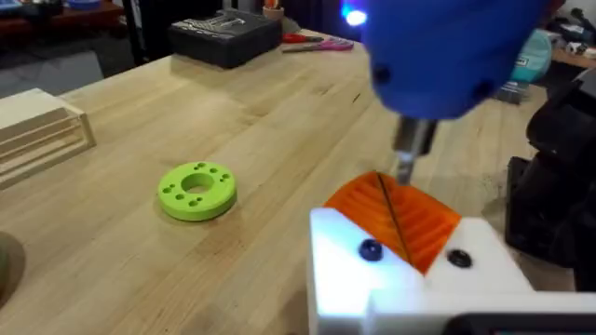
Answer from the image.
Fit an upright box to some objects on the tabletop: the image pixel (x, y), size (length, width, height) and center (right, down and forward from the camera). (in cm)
- lime green plastic disc: [201, 191], [8.3, 8.1, 2.1], [-11.7, 3.0, 39.7] cm

